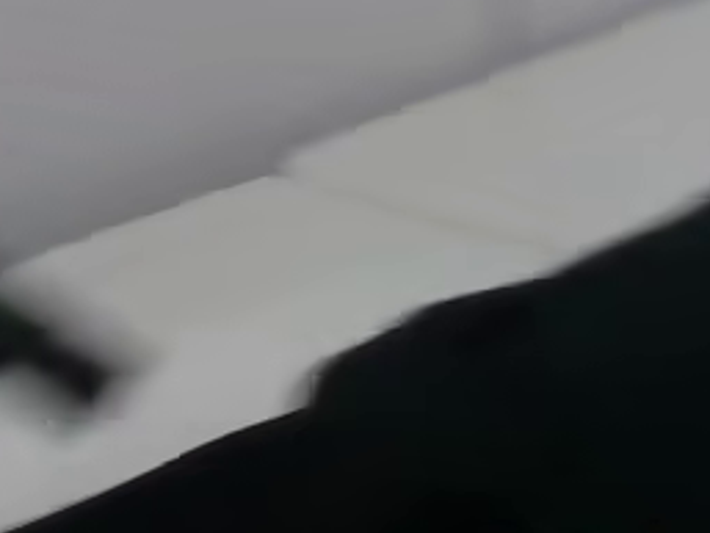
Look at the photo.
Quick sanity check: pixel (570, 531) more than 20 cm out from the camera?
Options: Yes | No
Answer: Yes
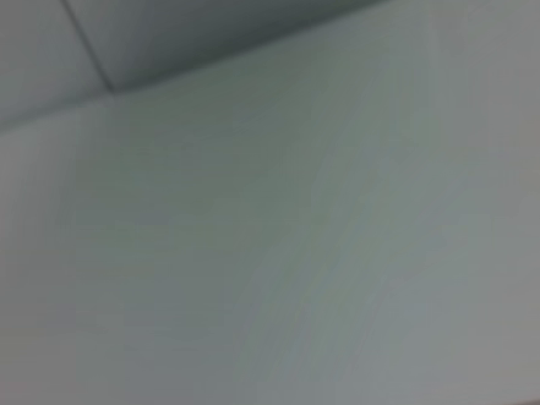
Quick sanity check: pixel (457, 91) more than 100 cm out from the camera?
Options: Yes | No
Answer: No
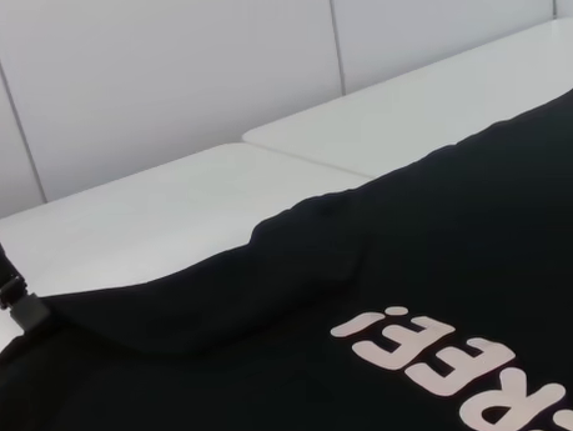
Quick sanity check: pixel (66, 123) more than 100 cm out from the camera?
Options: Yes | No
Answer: No
